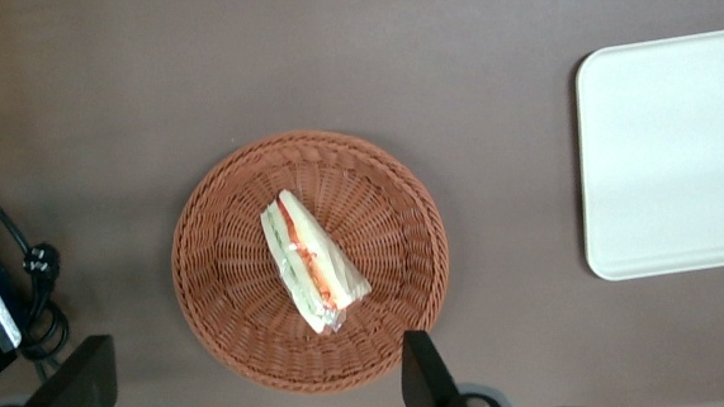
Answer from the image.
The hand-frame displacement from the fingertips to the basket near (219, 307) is 10.4 cm to the left, 16.5 cm down and 37.8 cm forward.
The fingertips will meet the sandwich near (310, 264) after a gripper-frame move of 0.1 cm to the right, 8.7 cm down and 30.4 cm forward.
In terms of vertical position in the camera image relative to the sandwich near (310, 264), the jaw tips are further down.
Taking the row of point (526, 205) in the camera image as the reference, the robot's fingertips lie below it.
